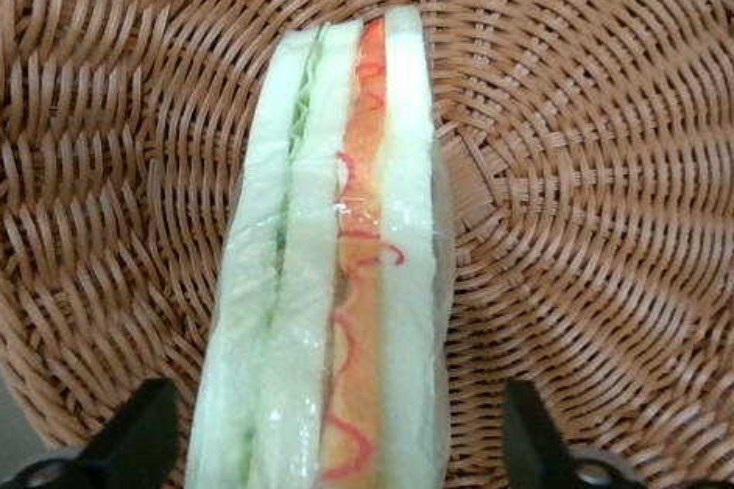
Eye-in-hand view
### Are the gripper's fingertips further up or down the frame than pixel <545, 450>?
up

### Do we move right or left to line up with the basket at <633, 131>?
right

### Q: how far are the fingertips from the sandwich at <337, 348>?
roughly 4.4 centimetres

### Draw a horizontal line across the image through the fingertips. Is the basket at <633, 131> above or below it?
above

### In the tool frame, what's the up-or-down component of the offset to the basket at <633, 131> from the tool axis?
up: 6.8 centimetres

